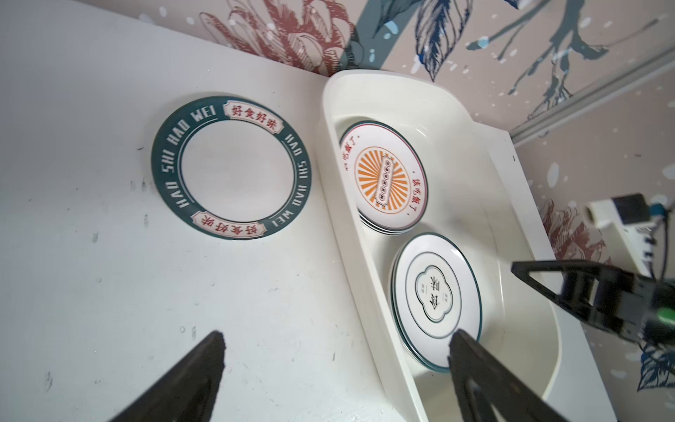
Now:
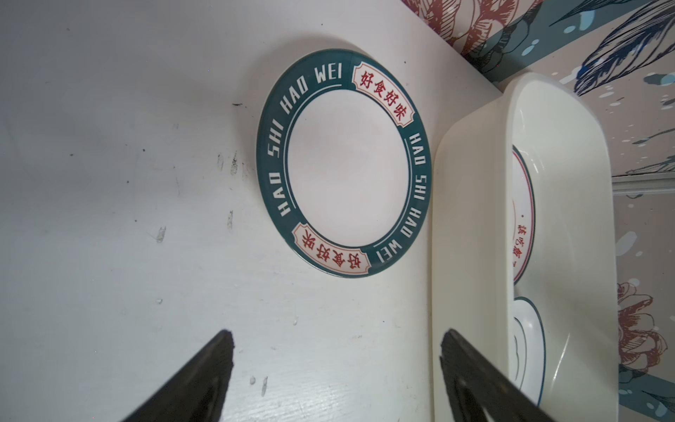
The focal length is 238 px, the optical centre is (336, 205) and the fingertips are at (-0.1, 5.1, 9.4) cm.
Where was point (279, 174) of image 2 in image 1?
[176, 182]
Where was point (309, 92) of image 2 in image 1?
[191, 128]
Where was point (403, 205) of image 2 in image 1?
[292, 185]
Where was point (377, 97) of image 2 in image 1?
[250, 119]
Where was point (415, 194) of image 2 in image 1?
[299, 175]
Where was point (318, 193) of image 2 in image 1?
[213, 190]
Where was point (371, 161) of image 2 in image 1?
[255, 161]
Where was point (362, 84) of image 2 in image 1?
[235, 114]
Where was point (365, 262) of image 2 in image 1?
[261, 229]
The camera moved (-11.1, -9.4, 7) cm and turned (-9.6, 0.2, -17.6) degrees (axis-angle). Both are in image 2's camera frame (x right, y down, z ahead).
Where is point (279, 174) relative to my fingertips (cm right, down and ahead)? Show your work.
Match in image 1: (176, 182)
Lens distortion: small
Without the rotation = (176, 182) rotated by (9.6, -0.2, 17.6) degrees = (188, 90)
Shift in x = 188 - 279 = -91 px
Pixels from centre = 188 - 336 = -148 px
Depth = (focal length · move right - pixels from centre · move ahead) / shift = (238 · (-11.1) - (-148) · 7) / (-91) = (-2641.8 - (-1036)) / (-91) = -1605.8 / (-91) = 17.6 cm
Right of the camera = (x - centre x) · depth / focal length = (279 - 336) · 17.6 / 238 = -4.2 cm
Down from the camera = (y - centre y) · depth / focal length = (174 - 205) · 17.6 / 238 = -2.3 cm
Offset = (right, down, depth) - fingertips = (-4.2, -2.3, 17.6) - (-0.1, 5.1, 9.4) = (-4.1, -7.4, 8.2) cm
Between the fingers? no
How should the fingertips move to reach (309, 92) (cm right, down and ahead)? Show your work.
Match in image 1: (191, 128)
Lens distortion: small
Without the rotation = (191, 128) rotated by (9.6, -0.2, 17.6) degrees = (216, 36)
Shift in x = 216 - 309 = -93 px
Pixels from centre = 216 - 336 = -120 px
Depth = (focal length · move right - pixels from centre · move ahead) / shift = (238 · (-11.1) - (-120) · 7) / (-93) = (-2641.8 - (-840)) / (-93) = -1801.8 / (-93) = 19.4 cm
Right of the camera ≈ -2.2 cm
Down from the camera ≈ -8.6 cm
Offset = (right, down, depth) - fingertips = (-2.2, -8.6, 19.4) - (-0.1, 5.1, 9.4) = (-2.1, -13.7, 10.0) cm
Between the fingers? no
